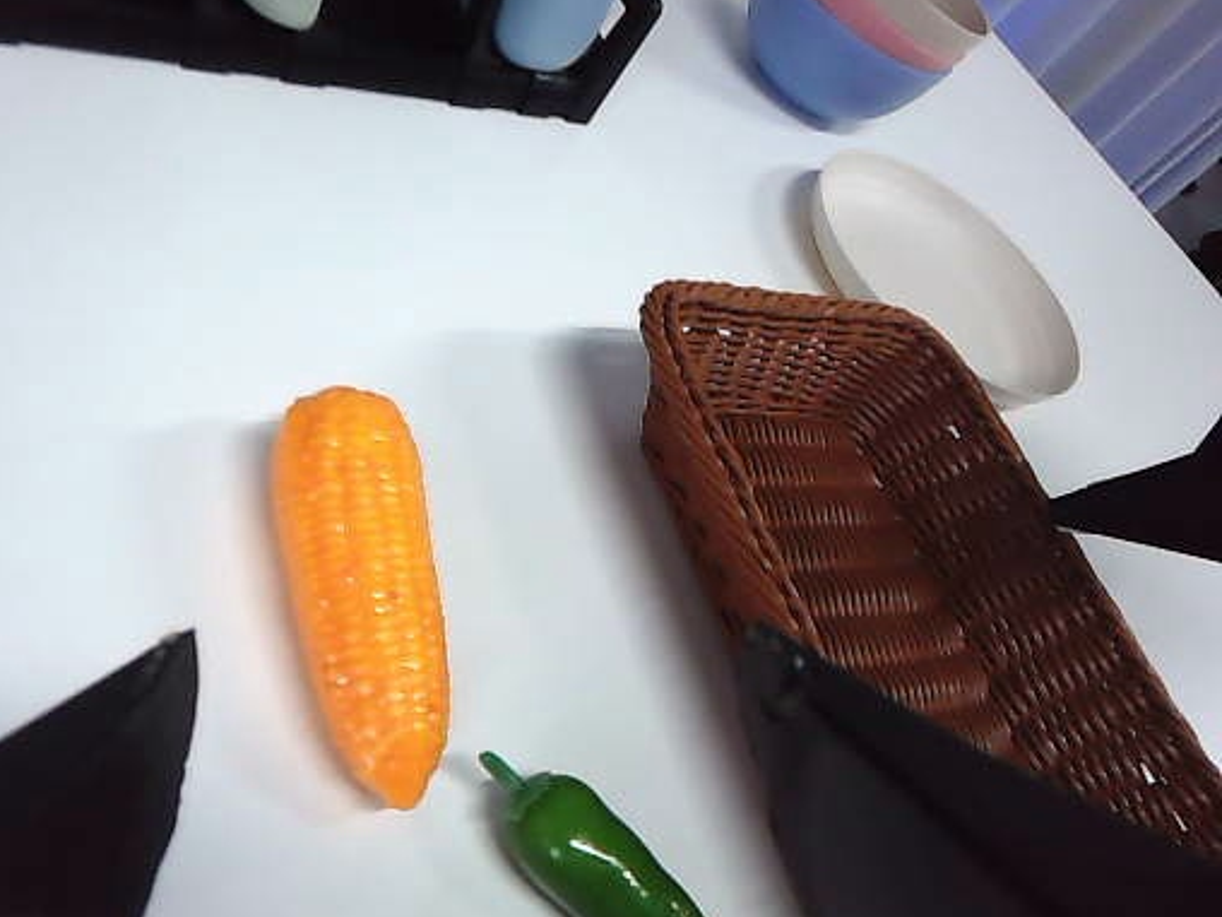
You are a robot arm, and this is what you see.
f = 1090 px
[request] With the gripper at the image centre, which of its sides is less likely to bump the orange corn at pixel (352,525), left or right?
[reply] right
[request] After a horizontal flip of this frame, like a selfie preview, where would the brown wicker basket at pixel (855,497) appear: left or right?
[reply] left
